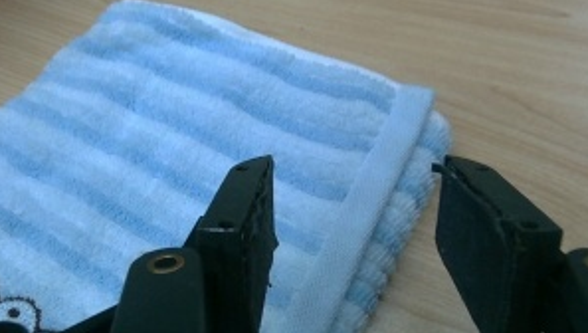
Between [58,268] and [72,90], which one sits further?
[72,90]

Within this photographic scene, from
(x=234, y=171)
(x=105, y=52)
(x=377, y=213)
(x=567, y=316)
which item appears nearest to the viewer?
(x=567, y=316)

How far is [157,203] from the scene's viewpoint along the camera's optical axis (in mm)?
140

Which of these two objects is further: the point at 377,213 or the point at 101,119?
the point at 101,119

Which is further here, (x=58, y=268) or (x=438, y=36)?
(x=438, y=36)

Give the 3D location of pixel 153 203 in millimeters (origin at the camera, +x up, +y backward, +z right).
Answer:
(-12, -140, -44)

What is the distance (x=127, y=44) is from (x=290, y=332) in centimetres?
12.9

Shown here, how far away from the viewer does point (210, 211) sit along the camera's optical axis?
7.7cm

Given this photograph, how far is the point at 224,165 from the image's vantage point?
0.146m

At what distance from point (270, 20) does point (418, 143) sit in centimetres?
10.5

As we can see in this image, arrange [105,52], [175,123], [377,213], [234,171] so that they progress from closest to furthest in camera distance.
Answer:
[234,171]
[377,213]
[175,123]
[105,52]

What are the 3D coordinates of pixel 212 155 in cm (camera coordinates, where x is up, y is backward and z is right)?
(0.4, -14.8, -2.7)

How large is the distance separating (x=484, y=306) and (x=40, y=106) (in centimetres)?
16.1

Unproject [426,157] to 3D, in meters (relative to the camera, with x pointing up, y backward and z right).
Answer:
(0.003, -0.138, 0.043)

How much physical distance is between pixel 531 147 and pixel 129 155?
143mm

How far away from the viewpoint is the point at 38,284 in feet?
0.424

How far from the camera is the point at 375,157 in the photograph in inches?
5.28

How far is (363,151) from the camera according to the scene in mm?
138

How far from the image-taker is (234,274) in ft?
0.235

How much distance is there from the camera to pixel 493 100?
0.544 feet

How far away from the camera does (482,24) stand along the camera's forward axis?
19.0 cm

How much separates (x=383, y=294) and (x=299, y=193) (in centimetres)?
4.0

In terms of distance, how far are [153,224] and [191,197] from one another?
0.046 feet
